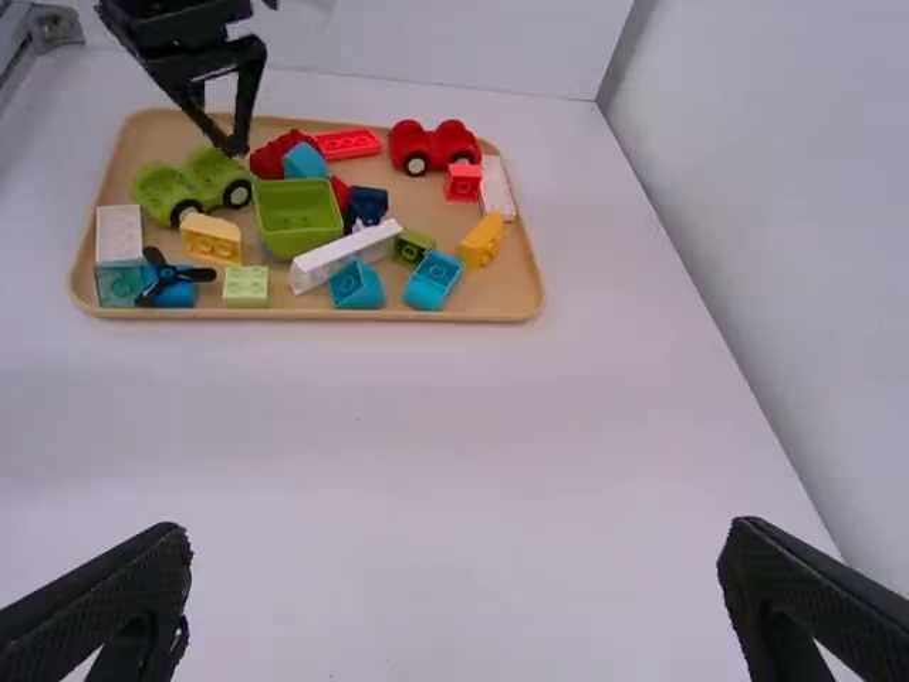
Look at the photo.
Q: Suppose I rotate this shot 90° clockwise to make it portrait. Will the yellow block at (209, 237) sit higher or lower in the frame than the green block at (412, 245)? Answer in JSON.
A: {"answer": "higher"}
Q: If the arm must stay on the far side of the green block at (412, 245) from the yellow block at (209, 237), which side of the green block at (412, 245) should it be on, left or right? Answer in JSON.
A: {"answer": "right"}
